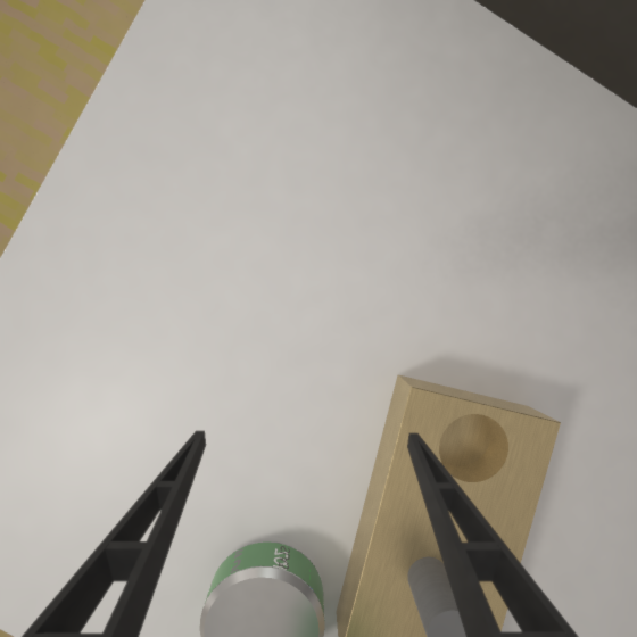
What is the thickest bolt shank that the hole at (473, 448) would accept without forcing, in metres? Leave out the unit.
0.046
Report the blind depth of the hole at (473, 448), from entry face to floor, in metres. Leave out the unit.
0.024
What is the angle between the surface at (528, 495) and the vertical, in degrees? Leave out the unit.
90
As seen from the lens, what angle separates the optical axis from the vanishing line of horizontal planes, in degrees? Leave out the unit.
86
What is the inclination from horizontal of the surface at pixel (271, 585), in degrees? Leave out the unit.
0
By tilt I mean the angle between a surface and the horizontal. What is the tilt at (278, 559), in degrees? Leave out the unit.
90
